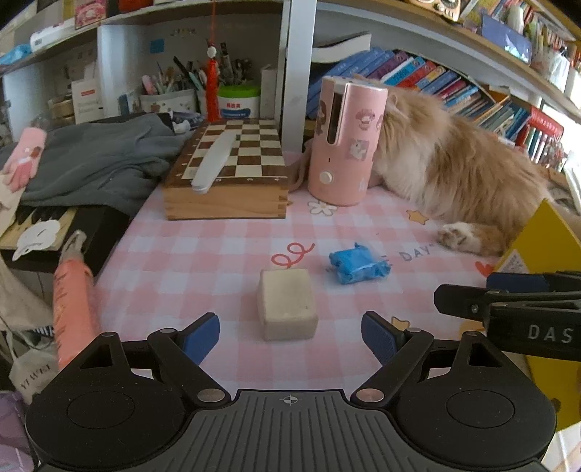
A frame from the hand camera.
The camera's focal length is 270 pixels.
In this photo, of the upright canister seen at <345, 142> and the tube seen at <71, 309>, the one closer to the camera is the tube.
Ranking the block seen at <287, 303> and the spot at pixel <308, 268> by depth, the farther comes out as the spot at pixel <308, 268>.
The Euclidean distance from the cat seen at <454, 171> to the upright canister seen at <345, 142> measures nineteen centimetres.
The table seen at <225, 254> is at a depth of twenty-seven centimetres.
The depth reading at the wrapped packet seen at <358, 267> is twenty-four centimetres.
